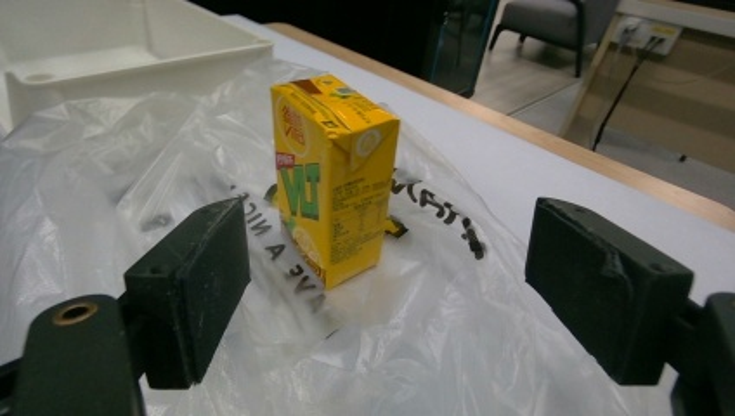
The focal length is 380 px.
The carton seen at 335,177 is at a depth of 18 centimeters.
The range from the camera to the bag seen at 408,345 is 20 centimeters.
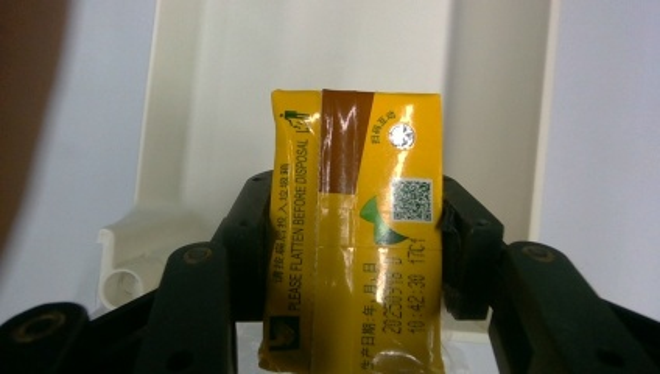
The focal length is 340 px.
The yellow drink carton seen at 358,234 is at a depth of 8 centimeters.
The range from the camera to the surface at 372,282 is 8 centimeters.
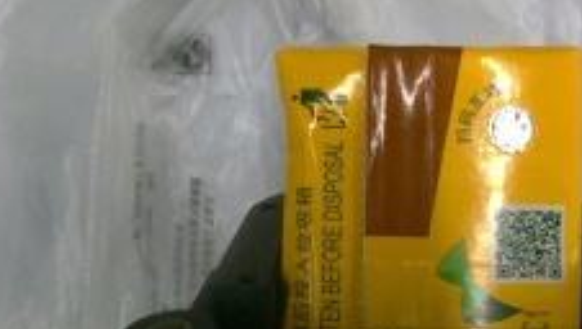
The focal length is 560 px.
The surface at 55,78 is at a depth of 22 centimeters.
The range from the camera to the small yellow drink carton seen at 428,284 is 7 centimeters.
